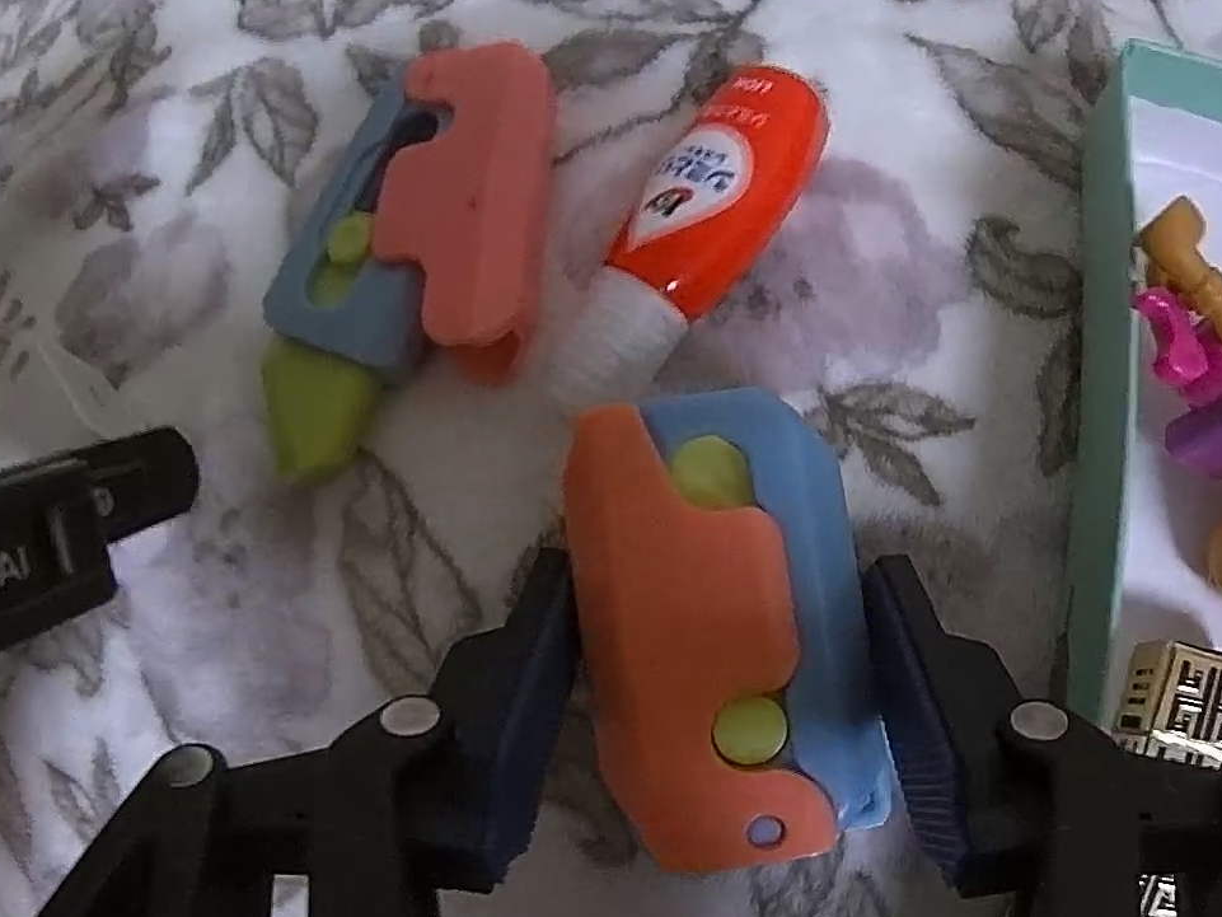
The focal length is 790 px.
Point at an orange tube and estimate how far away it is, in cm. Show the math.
Location: (717, 195)
Edge pixels: (634, 207), (735, 280)
Span in the image = √((735 - 634)² + (280 - 207)²) = 125 px
True span ≈ 2.2 cm
Depth = focal length · true span / span in the image = 790 · 2.2 / 125 = 13.9 cm
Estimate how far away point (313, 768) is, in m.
0.06
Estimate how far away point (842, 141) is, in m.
0.16
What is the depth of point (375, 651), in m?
0.13
